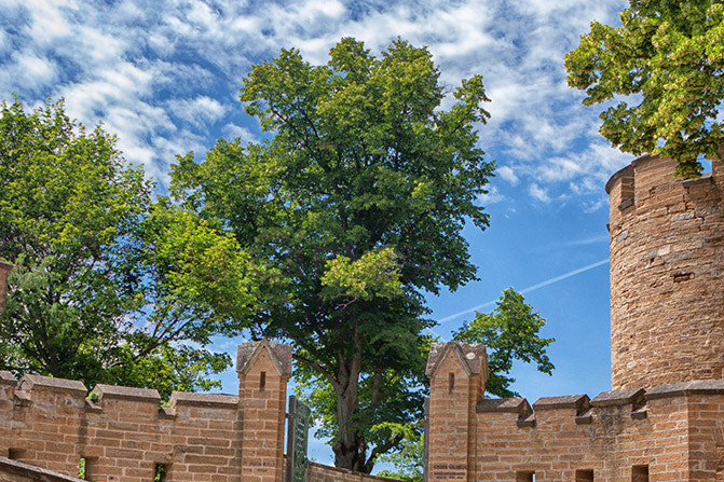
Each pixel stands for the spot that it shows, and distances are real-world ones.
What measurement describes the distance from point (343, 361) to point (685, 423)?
18350mm

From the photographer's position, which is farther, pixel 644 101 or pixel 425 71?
pixel 425 71

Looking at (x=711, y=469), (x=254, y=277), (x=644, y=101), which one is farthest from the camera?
(x=254, y=277)

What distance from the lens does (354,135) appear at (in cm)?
3319

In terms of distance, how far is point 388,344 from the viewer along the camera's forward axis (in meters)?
31.8

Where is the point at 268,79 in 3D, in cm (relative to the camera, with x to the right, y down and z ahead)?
(-287, -492, 3422)

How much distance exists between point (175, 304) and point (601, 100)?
43.8 feet

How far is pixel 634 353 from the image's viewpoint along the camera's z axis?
2183cm

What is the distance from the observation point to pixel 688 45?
691 inches

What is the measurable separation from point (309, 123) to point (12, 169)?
926cm

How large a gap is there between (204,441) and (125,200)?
1331cm

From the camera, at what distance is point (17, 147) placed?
1218 inches

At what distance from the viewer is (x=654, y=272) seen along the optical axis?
843 inches

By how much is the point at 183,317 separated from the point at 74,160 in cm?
539

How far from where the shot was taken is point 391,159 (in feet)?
111

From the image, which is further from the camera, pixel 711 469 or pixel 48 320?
pixel 48 320

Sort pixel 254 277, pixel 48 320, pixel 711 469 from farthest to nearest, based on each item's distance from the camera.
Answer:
1. pixel 254 277
2. pixel 48 320
3. pixel 711 469

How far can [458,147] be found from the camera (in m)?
34.2

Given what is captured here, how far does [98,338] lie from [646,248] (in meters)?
13.9

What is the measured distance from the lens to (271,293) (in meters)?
32.0

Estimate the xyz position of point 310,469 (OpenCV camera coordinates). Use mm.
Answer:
(-1081, 4767, 22841)

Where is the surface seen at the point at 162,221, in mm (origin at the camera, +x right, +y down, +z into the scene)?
(-5553, -533, 30839)

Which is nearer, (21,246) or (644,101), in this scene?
(644,101)
